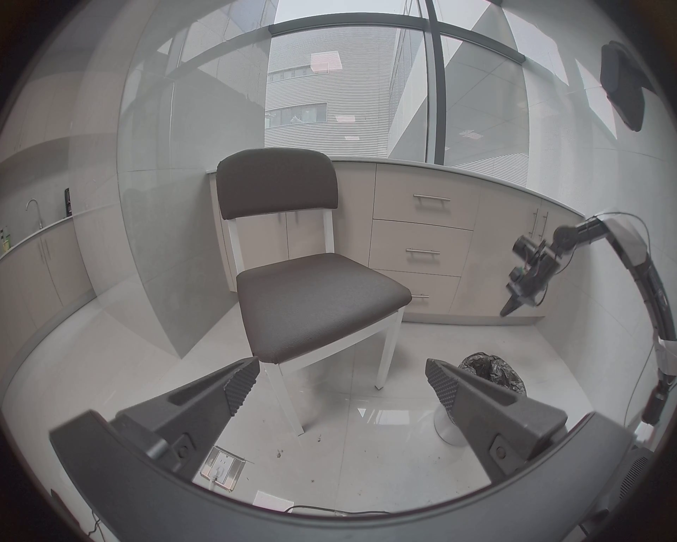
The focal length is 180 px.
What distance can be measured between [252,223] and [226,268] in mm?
338

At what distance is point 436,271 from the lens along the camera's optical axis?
776mm

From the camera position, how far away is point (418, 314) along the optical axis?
0.953m

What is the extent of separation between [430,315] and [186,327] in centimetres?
125.7

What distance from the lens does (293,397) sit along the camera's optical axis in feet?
1.913

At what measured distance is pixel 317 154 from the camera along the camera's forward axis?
0.549 metres

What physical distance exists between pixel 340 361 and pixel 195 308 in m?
0.735

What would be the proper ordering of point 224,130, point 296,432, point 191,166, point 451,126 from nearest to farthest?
point 296,432, point 191,166, point 224,130, point 451,126

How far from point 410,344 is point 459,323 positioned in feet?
1.241

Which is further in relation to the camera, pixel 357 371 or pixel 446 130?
pixel 446 130

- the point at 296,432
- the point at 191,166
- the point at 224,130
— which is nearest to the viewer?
the point at 296,432

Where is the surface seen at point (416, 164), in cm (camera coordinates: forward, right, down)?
(59.6, 29.7, -40.5)

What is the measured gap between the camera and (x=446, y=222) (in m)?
0.678

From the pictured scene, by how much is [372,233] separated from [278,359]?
2.039 ft

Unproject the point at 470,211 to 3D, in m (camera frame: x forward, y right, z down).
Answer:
(0.638, 0.555, -0.252)

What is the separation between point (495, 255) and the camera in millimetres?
691

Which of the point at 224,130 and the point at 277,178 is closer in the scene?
the point at 277,178

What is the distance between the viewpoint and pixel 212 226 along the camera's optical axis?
2.687ft

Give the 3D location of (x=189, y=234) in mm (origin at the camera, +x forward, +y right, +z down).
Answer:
(676, -673, -167)

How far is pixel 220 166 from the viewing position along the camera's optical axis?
406 mm

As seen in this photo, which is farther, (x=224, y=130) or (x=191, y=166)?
(x=224, y=130)

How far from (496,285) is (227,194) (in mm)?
1197

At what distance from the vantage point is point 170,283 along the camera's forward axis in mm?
597
